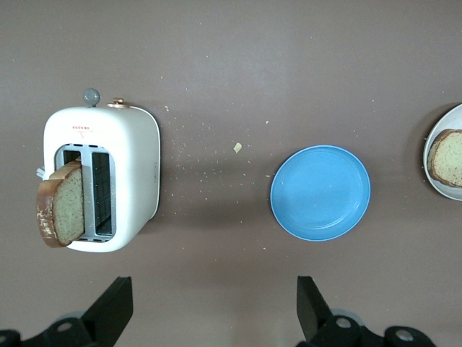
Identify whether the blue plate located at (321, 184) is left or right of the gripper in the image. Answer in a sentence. Aligning the TCP with the blue plate located at (321, 184) requires a shift to the right.
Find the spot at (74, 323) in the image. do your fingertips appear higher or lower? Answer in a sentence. The fingertips are higher in the image.
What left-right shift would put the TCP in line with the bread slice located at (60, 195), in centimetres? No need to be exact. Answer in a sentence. Centering the tool tip on the bread slice located at (60, 195) calls for a sideways translation of 22 cm to the left.
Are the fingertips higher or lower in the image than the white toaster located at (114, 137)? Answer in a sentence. In the image, the fingertips appear lower than the white toaster located at (114, 137).
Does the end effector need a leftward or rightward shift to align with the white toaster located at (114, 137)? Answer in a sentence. To bring the tool in line with the white toaster located at (114, 137), nudge it left.
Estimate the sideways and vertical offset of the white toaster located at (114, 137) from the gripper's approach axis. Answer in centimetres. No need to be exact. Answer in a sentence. To line the gripper up with the white toaster located at (114, 137) in its own frame, it should move 16 cm to the left and 10 cm up.
